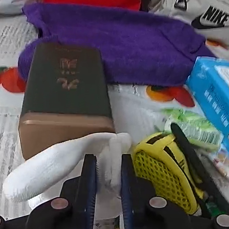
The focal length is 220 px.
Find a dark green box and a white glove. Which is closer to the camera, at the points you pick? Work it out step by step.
Dark green box: pixel (67, 89), depth ≈ 19.4 cm
White glove: pixel (53, 163), depth ≈ 11.2 cm
Depths: 11.2 < 19.4
Closer to the camera: white glove
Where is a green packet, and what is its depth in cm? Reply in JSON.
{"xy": [195, 126], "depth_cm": 22.2}
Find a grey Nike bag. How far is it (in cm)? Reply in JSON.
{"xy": [203, 7], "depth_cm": 47.1}
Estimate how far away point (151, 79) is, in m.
0.315
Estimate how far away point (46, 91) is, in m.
0.188
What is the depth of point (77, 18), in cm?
41.3
